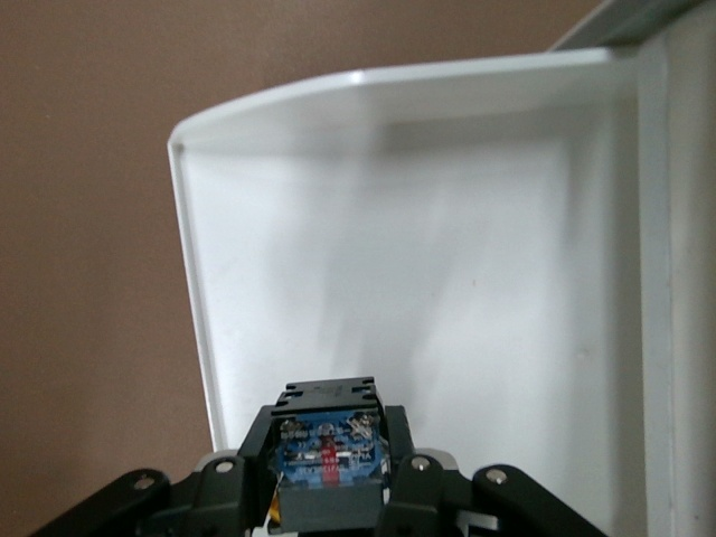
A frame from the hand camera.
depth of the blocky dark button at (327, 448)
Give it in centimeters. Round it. 13 centimetres
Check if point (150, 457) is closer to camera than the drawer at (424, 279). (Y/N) N
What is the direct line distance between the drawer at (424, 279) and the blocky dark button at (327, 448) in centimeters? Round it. 11 centimetres
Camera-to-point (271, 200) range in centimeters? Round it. 21 centimetres
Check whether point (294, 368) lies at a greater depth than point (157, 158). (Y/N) N
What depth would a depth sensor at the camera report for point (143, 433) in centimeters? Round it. 29 centimetres
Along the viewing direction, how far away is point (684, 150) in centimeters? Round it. 15 centimetres
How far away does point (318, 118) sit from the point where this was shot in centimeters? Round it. 19 centimetres
